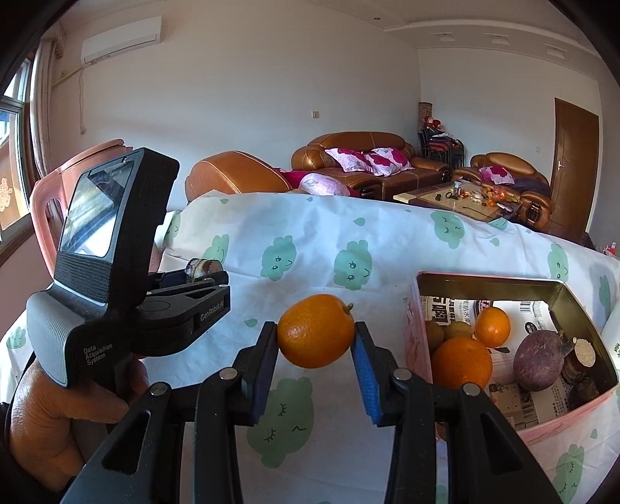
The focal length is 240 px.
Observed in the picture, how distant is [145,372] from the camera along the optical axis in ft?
0.288

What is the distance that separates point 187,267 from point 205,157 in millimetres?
2200

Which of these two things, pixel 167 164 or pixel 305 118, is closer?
pixel 167 164

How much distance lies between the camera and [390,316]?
213 mm

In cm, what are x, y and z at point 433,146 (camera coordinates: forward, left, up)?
(316.3, -197.8, 197.4)

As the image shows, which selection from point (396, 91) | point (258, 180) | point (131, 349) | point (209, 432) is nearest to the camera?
point (209, 432)

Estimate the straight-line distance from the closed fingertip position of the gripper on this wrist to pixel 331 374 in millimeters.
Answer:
61

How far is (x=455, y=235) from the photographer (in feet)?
0.783

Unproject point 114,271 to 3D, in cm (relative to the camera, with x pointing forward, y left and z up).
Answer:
(7.3, 8.2, -0.2)

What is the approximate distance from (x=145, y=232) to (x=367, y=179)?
2.160m

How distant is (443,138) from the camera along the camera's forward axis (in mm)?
3025

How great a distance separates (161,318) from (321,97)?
3068 millimetres

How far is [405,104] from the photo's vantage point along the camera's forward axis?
3162 mm

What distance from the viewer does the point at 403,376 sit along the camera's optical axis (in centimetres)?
7.2

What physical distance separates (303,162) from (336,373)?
2486 mm

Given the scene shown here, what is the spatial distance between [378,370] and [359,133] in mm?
3163

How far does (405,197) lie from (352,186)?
527mm

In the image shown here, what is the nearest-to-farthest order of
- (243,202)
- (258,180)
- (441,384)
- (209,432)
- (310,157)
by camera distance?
(209,432), (441,384), (243,202), (258,180), (310,157)

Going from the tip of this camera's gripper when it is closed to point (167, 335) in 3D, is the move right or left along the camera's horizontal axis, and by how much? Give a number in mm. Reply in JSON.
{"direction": "left", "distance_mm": 68}

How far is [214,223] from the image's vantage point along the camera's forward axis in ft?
1.074

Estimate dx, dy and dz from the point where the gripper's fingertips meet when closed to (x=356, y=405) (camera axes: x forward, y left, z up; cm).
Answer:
(1.4, -2.9, -6.0)

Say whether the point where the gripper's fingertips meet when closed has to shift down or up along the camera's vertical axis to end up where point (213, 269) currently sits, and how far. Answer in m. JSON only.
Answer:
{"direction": "up", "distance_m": 0.035}

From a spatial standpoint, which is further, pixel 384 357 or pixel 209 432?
pixel 384 357

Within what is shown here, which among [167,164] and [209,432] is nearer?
[209,432]

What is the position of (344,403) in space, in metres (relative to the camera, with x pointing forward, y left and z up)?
(0.146, -0.022, -0.095)

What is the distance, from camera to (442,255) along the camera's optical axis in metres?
0.240

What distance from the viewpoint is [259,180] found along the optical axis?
1.114 meters
